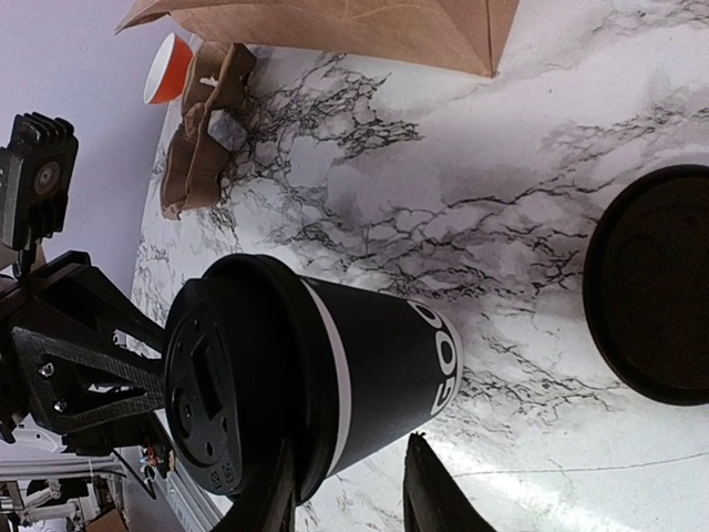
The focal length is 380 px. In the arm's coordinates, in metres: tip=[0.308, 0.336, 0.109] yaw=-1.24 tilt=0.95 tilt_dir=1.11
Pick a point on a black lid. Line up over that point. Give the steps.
Black lid: at (646, 276)
Where the gripper would land: (495, 397)
Offset right in the image ≈ 0.073 m
Offset up in the image ≈ 0.048 m
Image right, in the arm's axes = (cos(yaw), sin(yaw)) = (cos(-1.24), sin(-1.24)) = (0.325, -0.946)
Image up, in the arm's axes = (-sin(yaw), cos(yaw)) = (0.946, 0.325)
Move = offset right × image right + offset up × image up = 0.073 × (0.325, -0.946) + 0.048 × (0.946, 0.325) = (0.069, -0.053) m
New position = tip + move = (0.308, 0.336) + (0.069, -0.053) = (0.377, 0.283) m
Length of the move = √(0.069² + (-0.053)²) = 0.087 m
Already lined up (within 0.02 m)? 0.087 ≥ 0.02, so no
